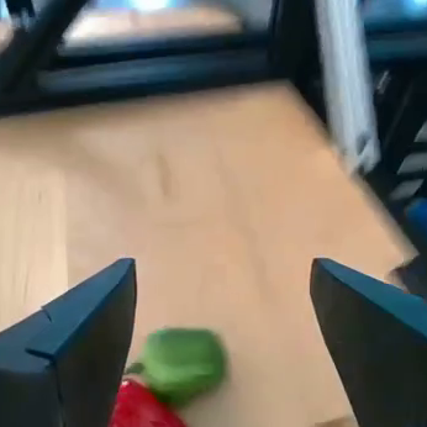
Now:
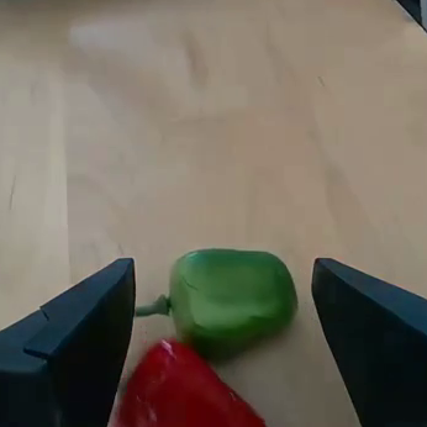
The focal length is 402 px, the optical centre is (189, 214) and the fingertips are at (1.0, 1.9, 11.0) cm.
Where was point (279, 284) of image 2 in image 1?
[215, 351]
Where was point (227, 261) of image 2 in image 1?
[180, 336]
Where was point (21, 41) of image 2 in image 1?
[33, 153]
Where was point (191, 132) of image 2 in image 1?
[161, 234]
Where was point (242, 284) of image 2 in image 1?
[190, 351]
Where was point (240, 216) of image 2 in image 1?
[192, 300]
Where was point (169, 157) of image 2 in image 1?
[144, 253]
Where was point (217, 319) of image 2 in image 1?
[173, 376]
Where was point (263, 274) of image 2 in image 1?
[204, 344]
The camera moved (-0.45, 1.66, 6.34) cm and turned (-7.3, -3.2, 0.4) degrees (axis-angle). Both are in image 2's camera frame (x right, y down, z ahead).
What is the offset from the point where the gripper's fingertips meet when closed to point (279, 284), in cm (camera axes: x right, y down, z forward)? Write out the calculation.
Match in image 1: (215, 351)
Lens distortion: small
With the camera's turn undone = (215, 351) rotated by (7.3, 3.2, -0.4) degrees = (237, 296)
Shift in x = 237 − 279 = -42 px
Pixels from centre = 237 − 189 = 48 px
Depth = (focal length × move right − pixels from centre × move ahead) / shift = (402 × (-0.45) − 48 × 6.34) / (-42) = (-180.9 − 304.32) / (-42) = -485.22 / (-42) = 11.6 cm
Right of the camera = (x − centre x) × depth / focal length = (279 − 189) × 11.6 / 402 = 2.6 cm
Down from the camera = (y − centre y) × depth / focal length = (284 − 214) × 11.6 / 402 = 2.0 cm
From the fingertips = (right, down, depth) − fingertips = (2.6, 2.0, 11.6) − (1.0, 1.9, 11.0) = (1.6, 0.1, 0.6) cm
Between the fingers? yes
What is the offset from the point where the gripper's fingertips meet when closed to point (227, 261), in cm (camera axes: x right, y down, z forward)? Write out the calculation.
Match in image 1: (180, 336)
Lens distortion: small
With the camera's turn undone = (180, 336) rotated by (7.3, 3.2, -0.4) degrees = (203, 282)
Shift in x = 203 − 227 = -24 px
Pixels from centre = 203 − 189 = 14 px
Depth = (focal length × move right − pixels from centre × move ahead) / shift = (402 × (-0.45) − 14 × 6.34) / (-24) = (-180.9 − 88.76) / (-24) = -269.66 / (-24) = 11.2 cm
Right of the camera = (x − centre x) × depth / focal length = (227 − 189) × 11.2 / 402 = 1.1 cm
Down from the camera = (y − centre y) × depth / focal length = (261 − 214) × 11.2 / 402 = 1.3 cm
From the fingertips = (right, down, depth) − fingertips = (1.1, 1.3, 11.2) − (1.0, 1.9, 11.0) = (0.1, -0.6, 0.2) cm
Between the fingers? yes
